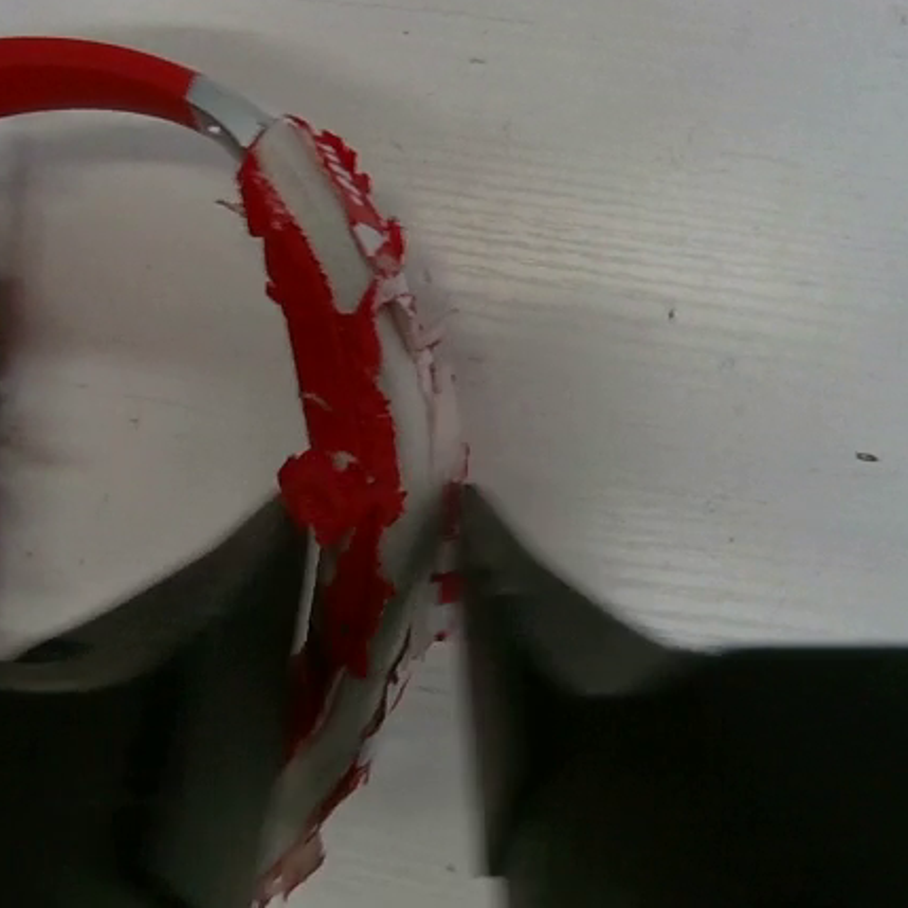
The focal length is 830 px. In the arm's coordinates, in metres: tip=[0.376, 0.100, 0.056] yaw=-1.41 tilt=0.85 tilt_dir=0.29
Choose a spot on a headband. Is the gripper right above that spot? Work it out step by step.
Headband: at (341, 350)
Where the gripper would land: (382, 504)
Offset right in the image: about -0.002 m
Offset up in the image: about 0.028 m
Image right, in the arm's axes = (cos(yaw), sin(yaw)) = (cos(-1.41), sin(-1.41)) = (0.160, -0.987)
Image up, in the arm's axes = (-sin(yaw), cos(yaw)) = (0.987, 0.160)
Move = offset right * image right + offset up * image up = -0.002 * (0.160, -0.987) + 0.028 * (0.987, 0.160) = (0.027, 0.006) m
Goal = tip + move = (0.376, 0.100) + (0.027, 0.006) = (0.403, 0.106) m
Distance to move = sqrt(0.027^2 + 0.006^2) = 0.028 m
Lined up (within 0.02 m)? 0.028 >= 0.02, so no
